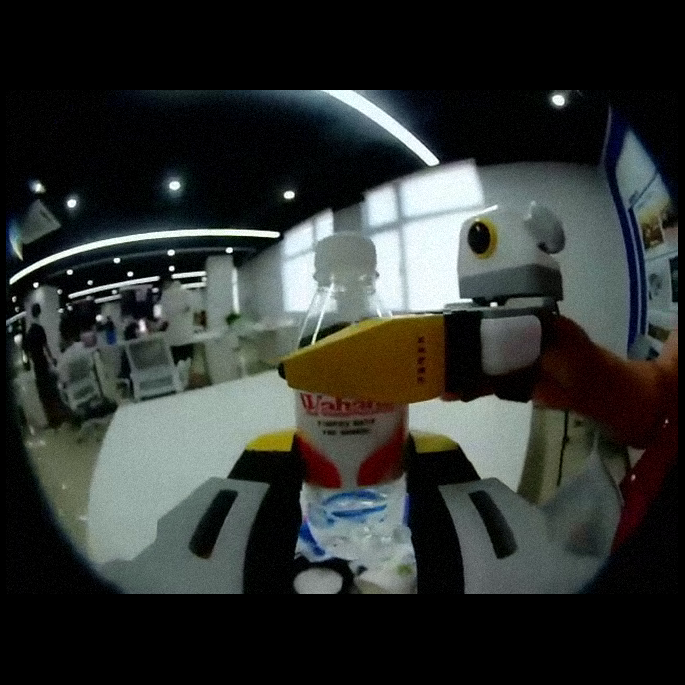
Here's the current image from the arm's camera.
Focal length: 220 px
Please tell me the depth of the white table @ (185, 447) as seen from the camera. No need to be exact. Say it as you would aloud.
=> Forty-five centimetres
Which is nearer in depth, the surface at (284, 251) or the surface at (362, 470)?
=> The surface at (362, 470)
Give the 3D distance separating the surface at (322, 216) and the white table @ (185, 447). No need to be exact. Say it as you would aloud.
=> Three hundred eighty-two centimetres
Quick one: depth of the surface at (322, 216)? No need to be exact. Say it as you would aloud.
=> Three hundred forty-three centimetres
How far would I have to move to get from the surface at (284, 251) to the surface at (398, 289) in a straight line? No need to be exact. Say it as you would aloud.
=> Two hundred eighty-four centimetres
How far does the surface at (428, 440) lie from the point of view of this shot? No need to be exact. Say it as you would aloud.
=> Nine centimetres
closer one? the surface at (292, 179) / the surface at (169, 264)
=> The surface at (292, 179)
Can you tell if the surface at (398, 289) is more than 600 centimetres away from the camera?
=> No
